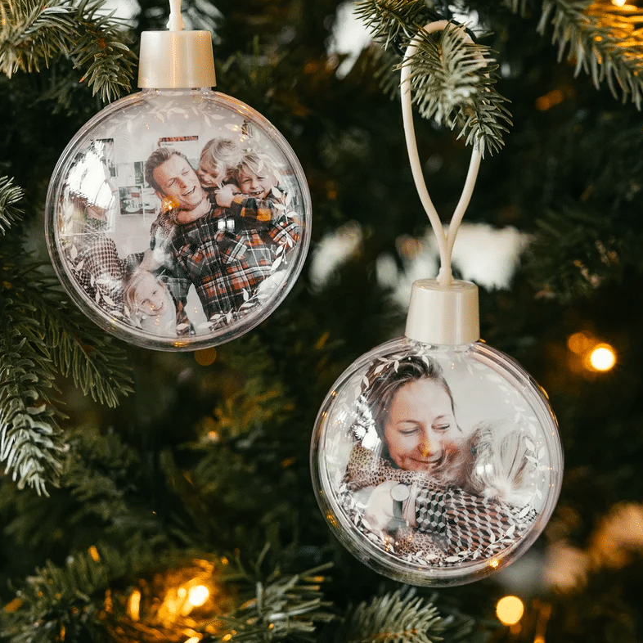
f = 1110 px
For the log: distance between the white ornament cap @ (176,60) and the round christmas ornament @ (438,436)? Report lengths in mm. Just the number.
140
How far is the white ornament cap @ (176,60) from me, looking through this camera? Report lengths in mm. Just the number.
337
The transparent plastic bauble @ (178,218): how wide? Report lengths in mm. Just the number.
80
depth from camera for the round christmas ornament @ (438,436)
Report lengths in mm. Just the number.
339
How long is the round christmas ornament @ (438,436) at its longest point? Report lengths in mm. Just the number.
168
